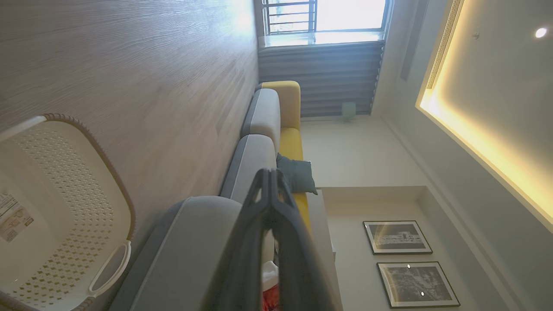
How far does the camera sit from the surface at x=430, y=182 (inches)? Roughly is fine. 98 inches
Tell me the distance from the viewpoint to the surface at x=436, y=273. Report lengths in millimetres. 1924 millimetres
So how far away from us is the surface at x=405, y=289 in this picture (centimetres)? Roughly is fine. 184 centimetres
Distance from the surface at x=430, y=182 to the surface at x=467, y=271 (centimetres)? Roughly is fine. 98 centimetres
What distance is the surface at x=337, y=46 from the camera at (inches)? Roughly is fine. 127 inches
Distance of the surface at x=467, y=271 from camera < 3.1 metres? yep
